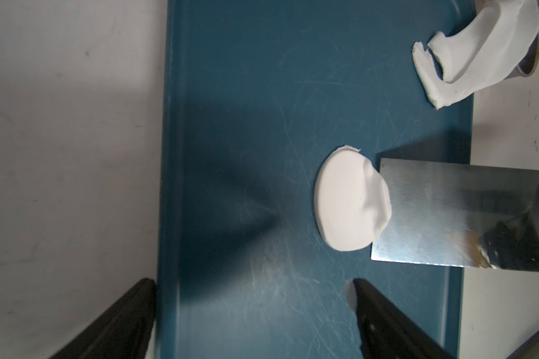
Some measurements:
Relative to my fingertips, how far to the side is the dark blue rectangular board at (291, 77) in inches? right by 0.8 inches
How far the fingers are from the dough at (352, 199) in inches? roughly 3.4 inches
From the fingertips, how far forward (along the gripper axis) is the dark blue rectangular board at (291, 77) in inches? roughly 2.8 inches
Where does the dark blue rectangular board at (291, 77) lie vertically with respect to the gripper's line of approach, according to the wrist camera in inches? up by 3.0 inches
